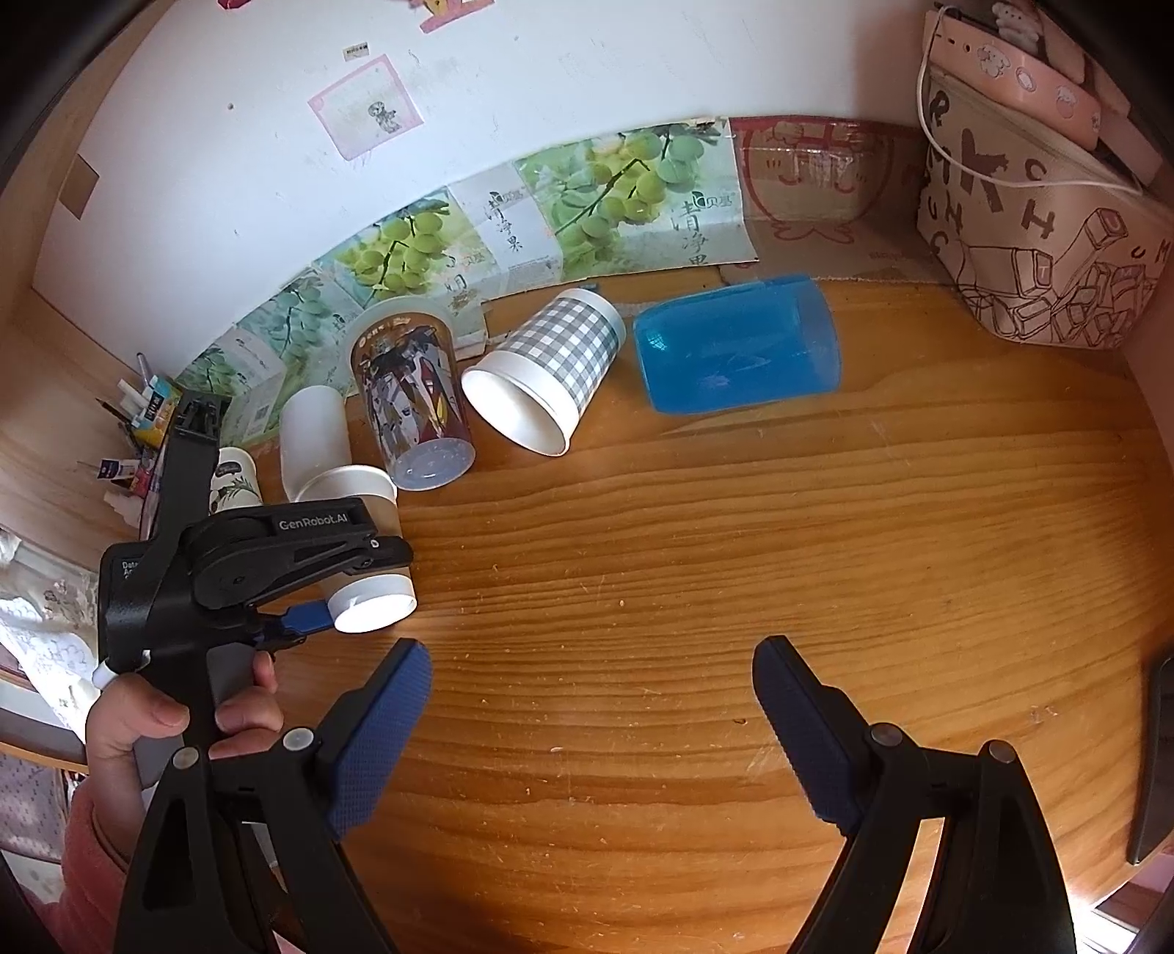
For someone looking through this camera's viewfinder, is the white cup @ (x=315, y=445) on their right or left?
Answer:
left
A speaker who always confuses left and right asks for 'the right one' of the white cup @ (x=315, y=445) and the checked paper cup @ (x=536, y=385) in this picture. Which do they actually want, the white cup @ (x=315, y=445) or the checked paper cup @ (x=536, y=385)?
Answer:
the white cup
